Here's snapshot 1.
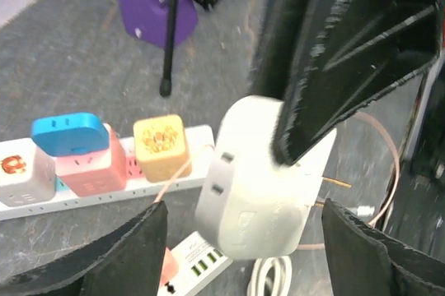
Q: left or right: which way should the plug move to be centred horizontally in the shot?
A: right
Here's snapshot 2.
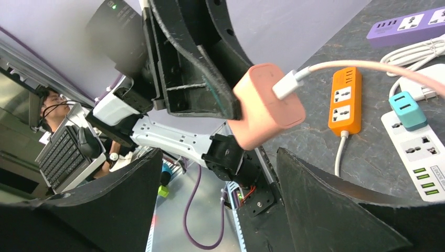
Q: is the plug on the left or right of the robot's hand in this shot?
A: right
